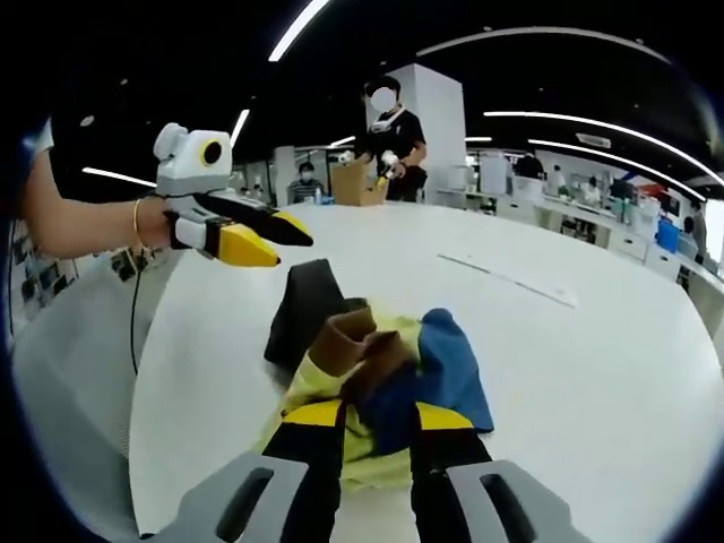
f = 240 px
- depth at the bunched garment located at (373, 373): 13.9 cm
- depth offset the spot at (267, 362) relative to the spot at (210, 397): 4.9 cm
- the spot at (436, 139) vs the spot at (433, 375) nearer camera: the spot at (433, 375)
- measured depth of the spot at (451, 436): 7.5 cm
- less depth (the spot at (438, 153) vs the spot at (260, 480)): the spot at (260, 480)
- point-to-point distance the bunched garment located at (373, 373)–the spot at (433, 375): 3.6 cm
